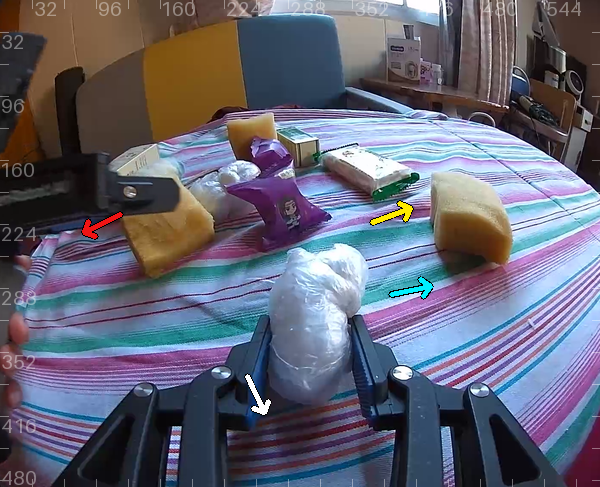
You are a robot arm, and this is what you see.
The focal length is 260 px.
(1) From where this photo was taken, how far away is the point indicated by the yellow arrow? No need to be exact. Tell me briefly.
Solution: 20 centimeters, roughly.
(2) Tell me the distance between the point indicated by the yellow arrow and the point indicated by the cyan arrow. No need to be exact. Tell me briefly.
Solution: Somewhere around 9 centimeters.
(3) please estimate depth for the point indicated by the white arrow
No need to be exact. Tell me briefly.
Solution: The camera is 9 centimeters from the point indicated by the white arrow.
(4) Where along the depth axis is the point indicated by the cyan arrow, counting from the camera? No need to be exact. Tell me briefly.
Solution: Somewhere near 14 centimeters.
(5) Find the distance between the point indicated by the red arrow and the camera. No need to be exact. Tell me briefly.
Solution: It's 22 centimeters away.
